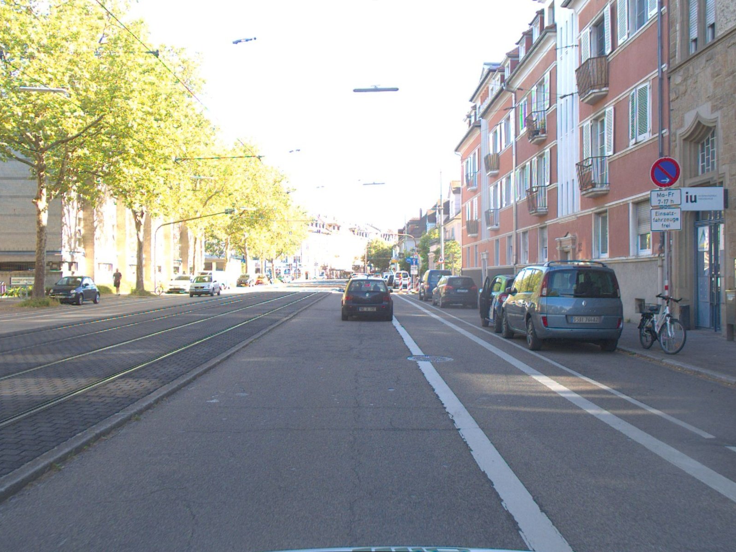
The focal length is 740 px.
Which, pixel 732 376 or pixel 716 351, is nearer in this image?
pixel 732 376

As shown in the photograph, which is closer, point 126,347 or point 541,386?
point 541,386

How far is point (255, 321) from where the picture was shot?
2205 centimetres

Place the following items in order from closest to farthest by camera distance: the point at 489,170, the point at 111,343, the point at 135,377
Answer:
the point at 135,377 < the point at 111,343 < the point at 489,170

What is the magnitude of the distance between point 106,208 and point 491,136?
32243 mm

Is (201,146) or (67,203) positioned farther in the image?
(201,146)

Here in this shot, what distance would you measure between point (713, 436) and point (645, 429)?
63 centimetres

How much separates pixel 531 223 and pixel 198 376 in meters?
27.1

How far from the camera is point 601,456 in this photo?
6.43 meters

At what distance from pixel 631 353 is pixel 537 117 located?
68.8ft

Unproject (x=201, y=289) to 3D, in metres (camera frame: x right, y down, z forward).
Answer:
(-11.53, 0.87, 51.59)

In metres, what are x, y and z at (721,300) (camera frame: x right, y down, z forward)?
(8.42, 0.55, 17.64)

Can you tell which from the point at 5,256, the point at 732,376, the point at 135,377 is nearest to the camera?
the point at 135,377

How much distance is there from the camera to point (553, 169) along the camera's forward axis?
31.3 m

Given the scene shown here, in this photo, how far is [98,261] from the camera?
2197 inches

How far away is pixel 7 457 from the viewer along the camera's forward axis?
5.70 metres

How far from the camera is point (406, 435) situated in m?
7.11

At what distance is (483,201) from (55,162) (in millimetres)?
26390

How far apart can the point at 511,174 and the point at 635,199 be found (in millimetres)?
18457

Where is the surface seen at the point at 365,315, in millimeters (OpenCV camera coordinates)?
(-94, 1209, 23608)

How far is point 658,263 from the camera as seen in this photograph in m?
20.1

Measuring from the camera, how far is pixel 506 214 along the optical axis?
41665 millimetres

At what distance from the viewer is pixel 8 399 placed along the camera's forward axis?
27.1 ft
